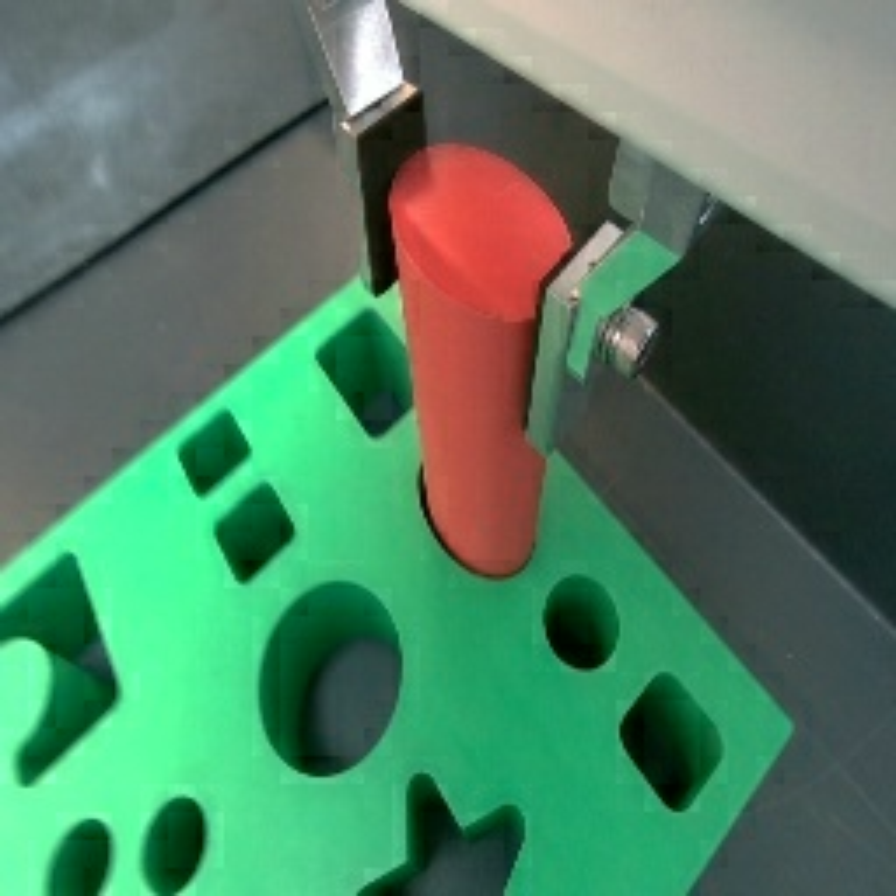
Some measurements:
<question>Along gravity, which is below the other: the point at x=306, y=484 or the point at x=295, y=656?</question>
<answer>the point at x=295, y=656</answer>
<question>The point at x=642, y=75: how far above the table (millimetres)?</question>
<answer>about 204 mm</answer>
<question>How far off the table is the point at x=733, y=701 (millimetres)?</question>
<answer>about 50 mm</answer>
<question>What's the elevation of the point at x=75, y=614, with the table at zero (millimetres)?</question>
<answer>about 21 mm</answer>
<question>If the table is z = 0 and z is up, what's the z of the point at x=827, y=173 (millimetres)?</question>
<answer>about 204 mm</answer>
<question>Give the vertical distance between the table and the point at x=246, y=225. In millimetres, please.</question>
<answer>about 0 mm</answer>
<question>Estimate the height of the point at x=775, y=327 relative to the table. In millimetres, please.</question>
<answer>about 54 mm</answer>
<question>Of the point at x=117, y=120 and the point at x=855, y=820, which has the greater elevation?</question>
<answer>the point at x=117, y=120</answer>
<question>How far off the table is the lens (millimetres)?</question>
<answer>about 245 mm</answer>
